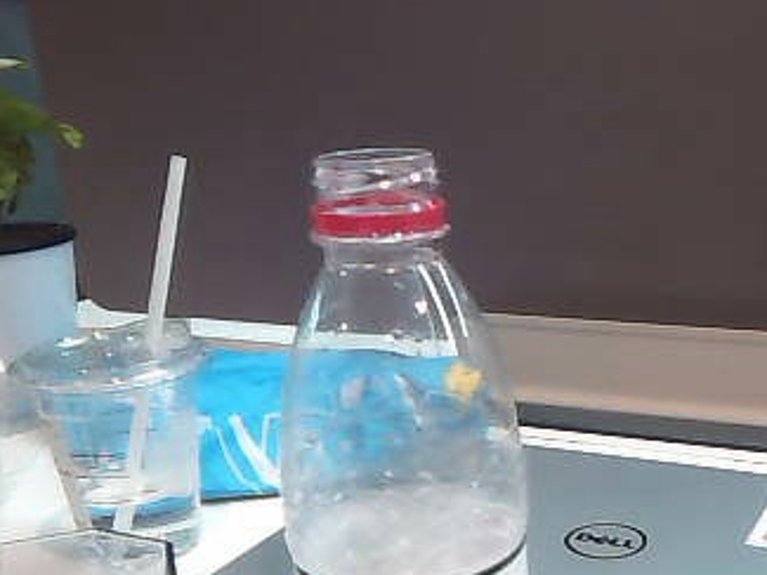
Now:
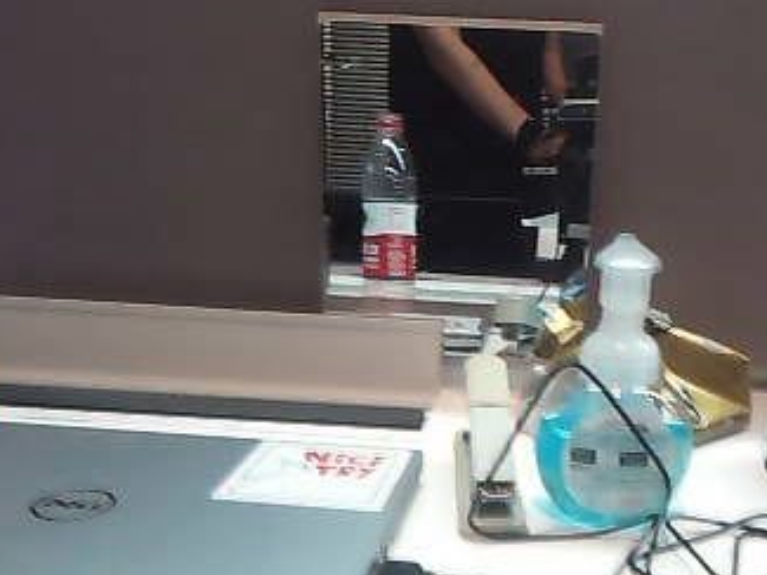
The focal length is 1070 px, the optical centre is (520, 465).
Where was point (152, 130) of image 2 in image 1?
[657, 144]
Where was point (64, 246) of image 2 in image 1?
[559, 265]
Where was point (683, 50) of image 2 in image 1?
out of view
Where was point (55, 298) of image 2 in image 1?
[546, 316]
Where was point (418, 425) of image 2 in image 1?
out of view
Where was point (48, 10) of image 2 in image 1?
[565, 27]
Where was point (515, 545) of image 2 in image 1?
out of view
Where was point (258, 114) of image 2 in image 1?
out of view
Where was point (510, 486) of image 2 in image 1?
out of view
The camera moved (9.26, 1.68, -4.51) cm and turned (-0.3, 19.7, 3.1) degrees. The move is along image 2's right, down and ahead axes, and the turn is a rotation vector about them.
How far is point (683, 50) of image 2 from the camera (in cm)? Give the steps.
Match in image 1: out of view, so can't triangulate
Estimated depth ≈ 73.5 cm
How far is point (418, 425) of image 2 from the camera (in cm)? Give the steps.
Match in image 1: out of view, so can't triangulate
Estimated depth ≈ 73.4 cm
